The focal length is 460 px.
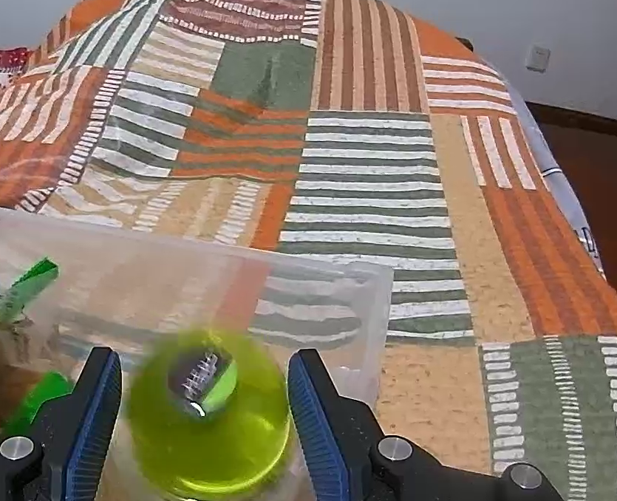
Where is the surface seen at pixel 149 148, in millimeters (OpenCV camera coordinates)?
(-146, -97, 403)

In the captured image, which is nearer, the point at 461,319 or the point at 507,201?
the point at 461,319

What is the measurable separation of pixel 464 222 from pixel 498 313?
102 mm

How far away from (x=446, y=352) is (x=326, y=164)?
0.223 meters

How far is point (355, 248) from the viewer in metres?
0.307

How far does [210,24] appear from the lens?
1.638 feet

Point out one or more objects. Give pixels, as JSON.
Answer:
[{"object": "round green lid", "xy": [214, 420]}]

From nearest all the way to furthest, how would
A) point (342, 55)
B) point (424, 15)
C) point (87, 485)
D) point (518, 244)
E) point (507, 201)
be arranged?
1. point (87, 485)
2. point (518, 244)
3. point (507, 201)
4. point (342, 55)
5. point (424, 15)

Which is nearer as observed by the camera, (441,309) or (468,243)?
(441,309)

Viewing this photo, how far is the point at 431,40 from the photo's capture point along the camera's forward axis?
0.515 m

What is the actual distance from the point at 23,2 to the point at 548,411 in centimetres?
166.5

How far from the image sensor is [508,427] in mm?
176

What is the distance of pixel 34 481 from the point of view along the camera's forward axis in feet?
0.202

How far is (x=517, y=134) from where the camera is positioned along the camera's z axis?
418 millimetres

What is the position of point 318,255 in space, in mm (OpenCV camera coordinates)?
(6, 3, 304)

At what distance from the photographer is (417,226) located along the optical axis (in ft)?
1.063

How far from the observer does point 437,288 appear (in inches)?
10.44

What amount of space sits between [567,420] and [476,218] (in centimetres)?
18.0
